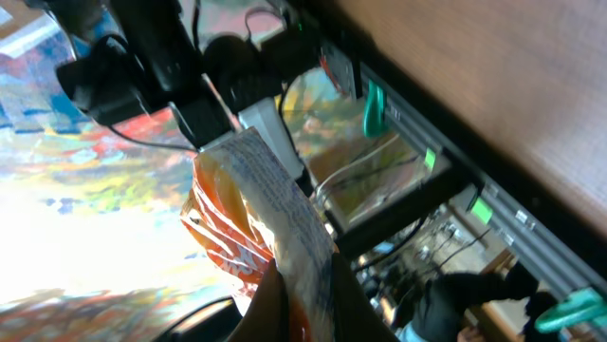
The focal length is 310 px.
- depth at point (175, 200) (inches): 55.5
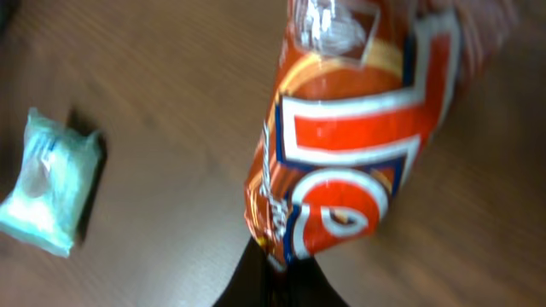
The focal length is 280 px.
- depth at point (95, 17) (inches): 12.3
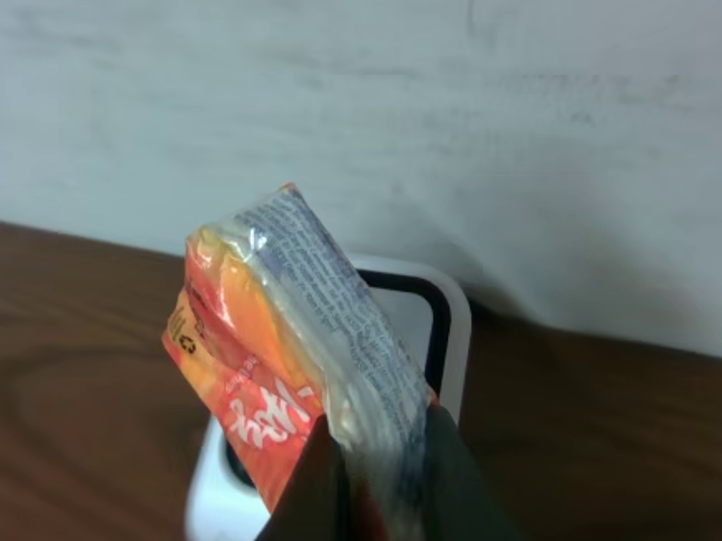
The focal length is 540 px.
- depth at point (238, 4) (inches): 7.7
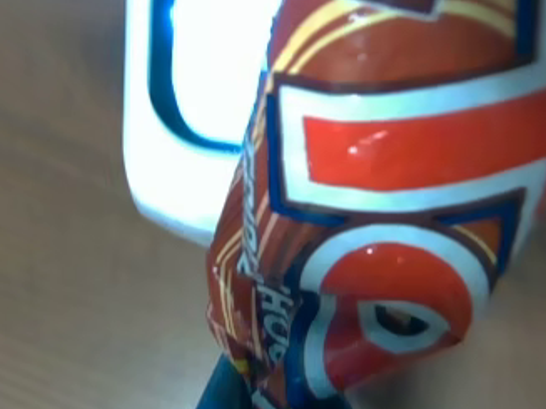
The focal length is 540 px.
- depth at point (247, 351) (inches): 2.8
